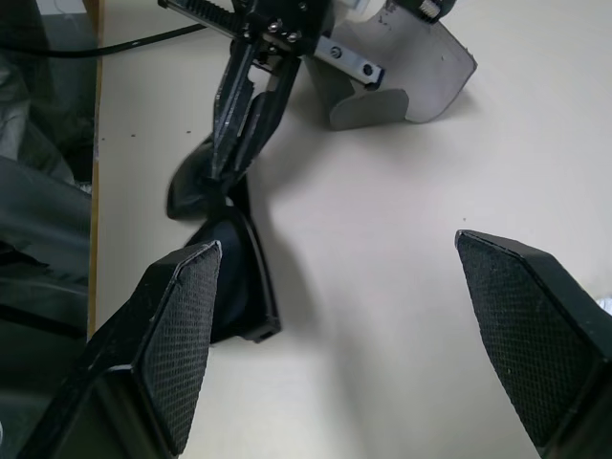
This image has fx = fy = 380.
Operator: How far does the spot at pixel (320, 386) lie from the point of view of this shot?
Robot: 0.172 m.
Operator: So how far is the spot at pixel (436, 82) from the spot at pixel (173, 420)?
Robot: 0.279 m.
Operator: Does the spot at pixel (513, 252) appear closer to the camera than the spot at pixel (114, 167) in this picture?
Robot: Yes.
Operator: Between the spot at pixel (436, 82) and the spot at pixel (173, 420), which is nearer the lens?
Robot: The spot at pixel (173, 420).
Operator: How distant is the spot at pixel (557, 400) from the spot at pixel (114, 167)?
Robot: 0.244 m.
Operator: Tell me whether the spot at pixel (315, 226) is closer to the camera than the spot at pixel (557, 400).
Robot: No.
